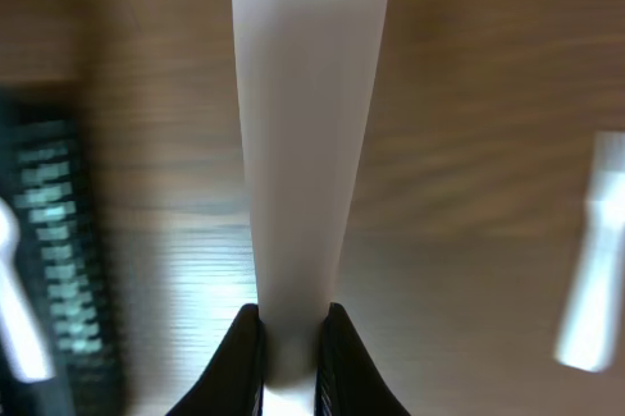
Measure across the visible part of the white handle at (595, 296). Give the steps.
Actual size ≈ 3.3 cm
Edges: (571, 291), (621, 303)
Apparent size = √((621 − 571)² + (303 − 291)²) = 51 px
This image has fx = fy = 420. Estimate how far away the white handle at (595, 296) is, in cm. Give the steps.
Distance = focal length × actual size / apparent size = 420 × 3.3 / 51 = 27.2 cm
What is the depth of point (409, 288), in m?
0.29
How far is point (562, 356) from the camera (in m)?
0.29
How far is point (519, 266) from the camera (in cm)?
27.5
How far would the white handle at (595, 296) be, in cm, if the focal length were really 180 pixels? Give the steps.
Distance = focal length × actual size / apparent size = 180 × 3.3 / 51 = 11.6 cm
